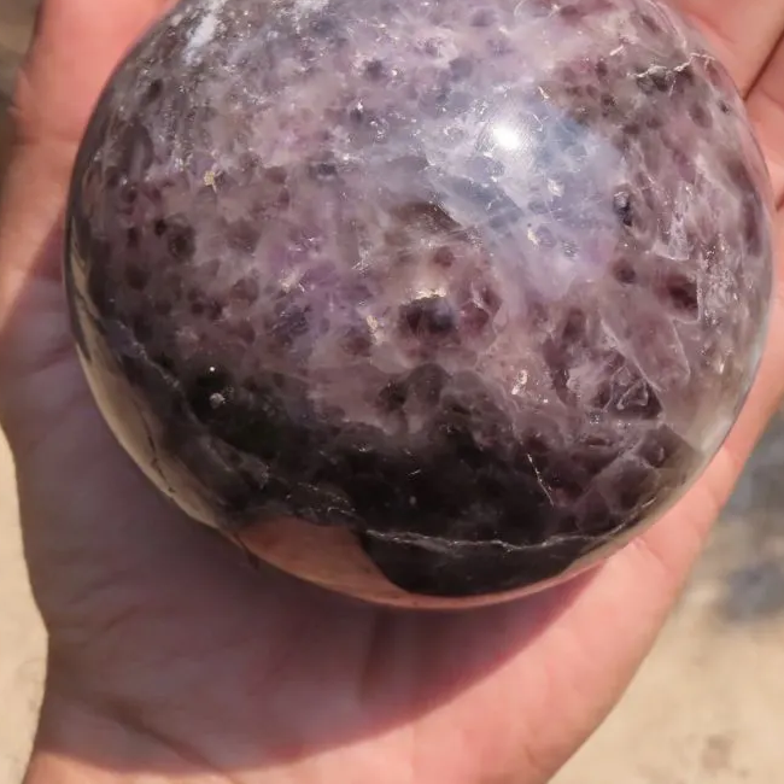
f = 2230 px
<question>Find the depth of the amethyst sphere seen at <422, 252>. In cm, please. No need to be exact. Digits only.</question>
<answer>32</answer>
